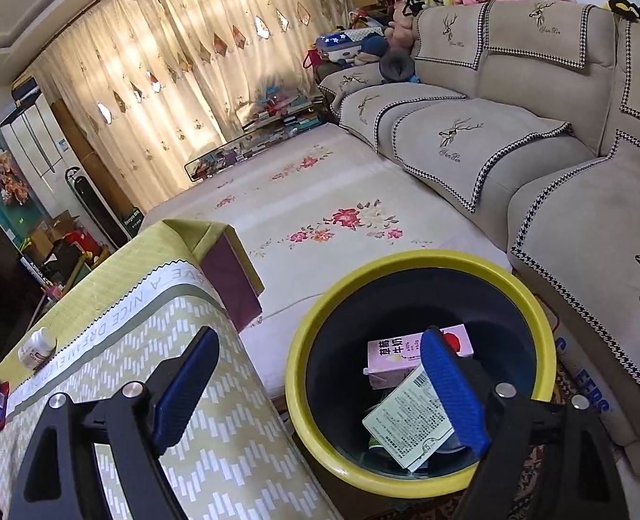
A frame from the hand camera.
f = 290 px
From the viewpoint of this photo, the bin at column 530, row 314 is 8 in away.
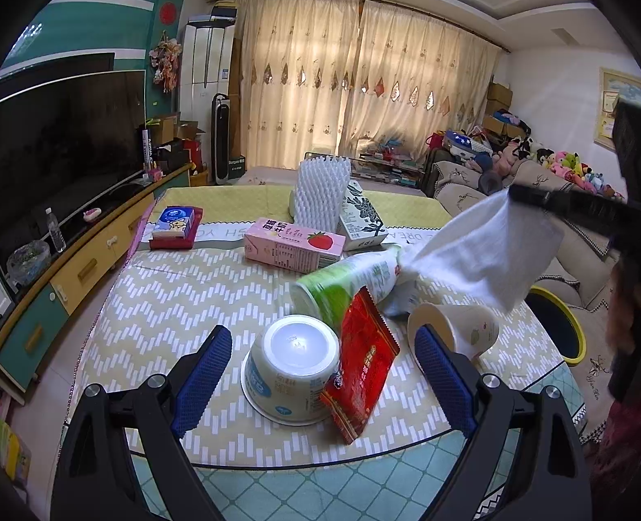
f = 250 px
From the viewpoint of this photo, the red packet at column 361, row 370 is 7 in away.
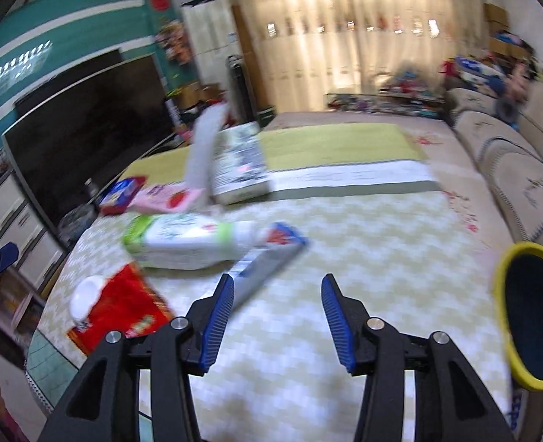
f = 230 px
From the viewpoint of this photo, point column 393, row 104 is 74 in away.
